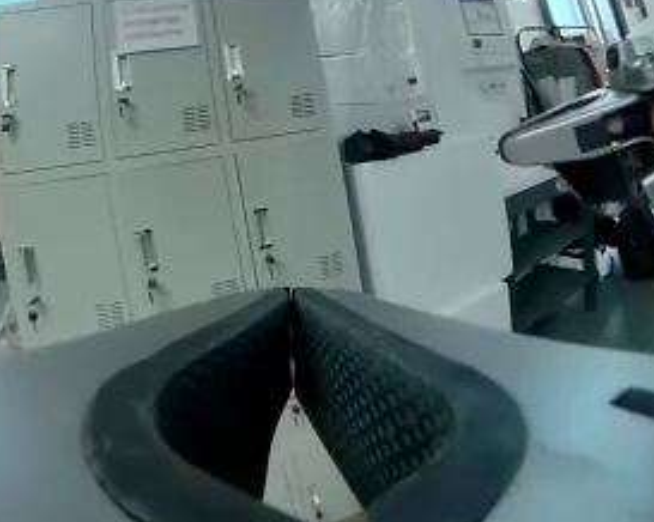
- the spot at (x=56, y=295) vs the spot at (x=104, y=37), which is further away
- The spot at (x=56, y=295)
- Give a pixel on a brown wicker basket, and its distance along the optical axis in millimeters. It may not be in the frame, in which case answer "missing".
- missing
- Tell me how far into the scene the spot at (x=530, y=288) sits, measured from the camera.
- 1805 millimeters
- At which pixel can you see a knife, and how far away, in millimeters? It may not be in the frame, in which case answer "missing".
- missing
